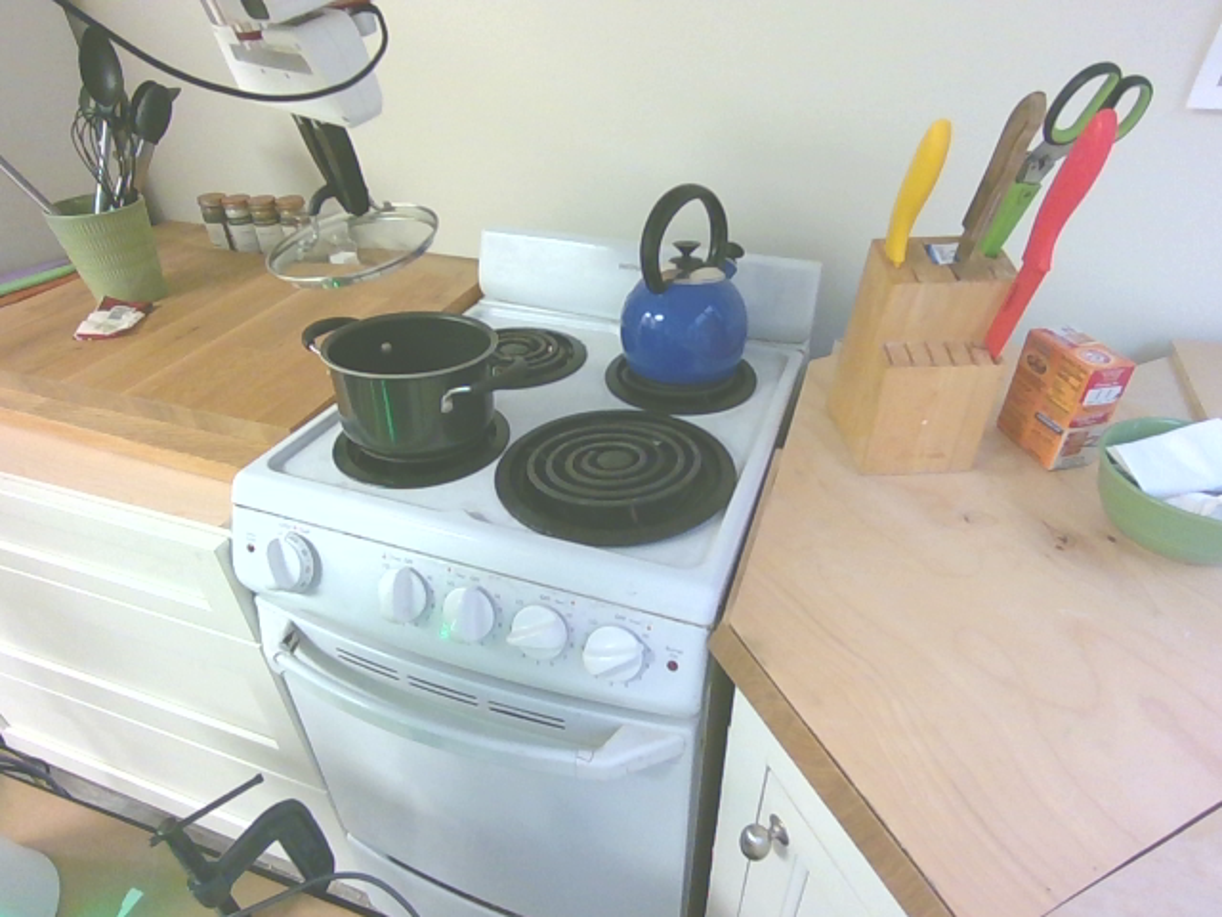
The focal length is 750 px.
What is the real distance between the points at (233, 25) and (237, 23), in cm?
0.8
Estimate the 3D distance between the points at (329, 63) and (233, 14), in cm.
8.1
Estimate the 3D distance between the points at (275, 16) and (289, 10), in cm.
1.0
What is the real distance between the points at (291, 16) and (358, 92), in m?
0.06
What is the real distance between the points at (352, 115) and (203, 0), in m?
0.14
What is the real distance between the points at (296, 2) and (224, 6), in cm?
6.8
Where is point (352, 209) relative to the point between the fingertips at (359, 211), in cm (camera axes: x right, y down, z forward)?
-0.2, 0.3, -1.5
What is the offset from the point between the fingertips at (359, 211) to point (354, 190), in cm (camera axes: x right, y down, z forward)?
0.3, -1.1, -2.4
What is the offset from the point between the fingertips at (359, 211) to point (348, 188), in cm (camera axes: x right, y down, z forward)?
-0.1, -1.1, -2.9
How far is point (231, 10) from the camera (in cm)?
55.3
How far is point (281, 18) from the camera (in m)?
0.53
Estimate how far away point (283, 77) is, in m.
0.61
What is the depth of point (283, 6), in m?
0.53
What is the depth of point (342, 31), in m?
0.55
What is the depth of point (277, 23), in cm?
53.1
